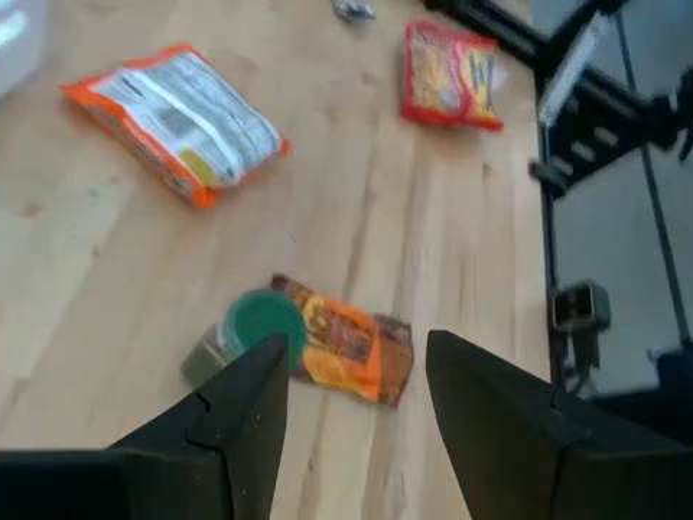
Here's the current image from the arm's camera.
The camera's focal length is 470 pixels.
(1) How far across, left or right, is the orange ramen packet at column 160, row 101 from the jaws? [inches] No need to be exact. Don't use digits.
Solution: Left: five inches.
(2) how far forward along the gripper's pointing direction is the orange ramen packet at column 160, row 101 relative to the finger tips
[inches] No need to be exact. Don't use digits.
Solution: Eleven inches.
